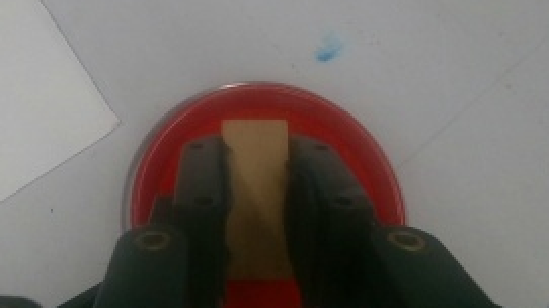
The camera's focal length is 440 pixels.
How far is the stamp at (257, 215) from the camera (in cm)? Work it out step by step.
Real size ≈ 3.7 cm
Edge pixels: (254, 119), (259, 277)
Apparent size = √((259 - 254)² + (277 - 119)²) = 158 px
Depth = focal length · real size / apparent size = 440 · 3.7 / 158 = 10.3 cm
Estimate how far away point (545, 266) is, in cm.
13.8
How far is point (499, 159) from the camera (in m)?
0.149
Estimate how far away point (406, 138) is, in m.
0.148
